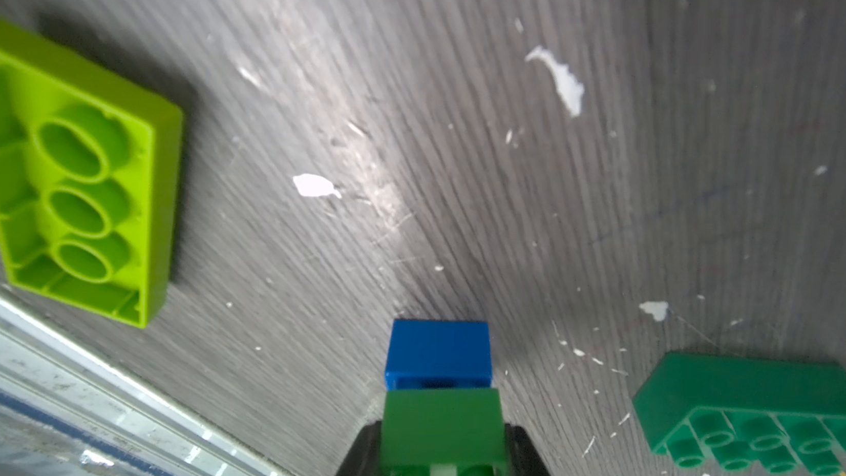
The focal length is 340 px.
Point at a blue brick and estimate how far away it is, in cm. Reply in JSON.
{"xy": [438, 351], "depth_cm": 10.4}
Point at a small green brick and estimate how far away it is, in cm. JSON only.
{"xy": [735, 411], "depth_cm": 10.9}
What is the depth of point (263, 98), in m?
0.073
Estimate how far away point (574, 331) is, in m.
0.114
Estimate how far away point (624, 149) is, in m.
0.077
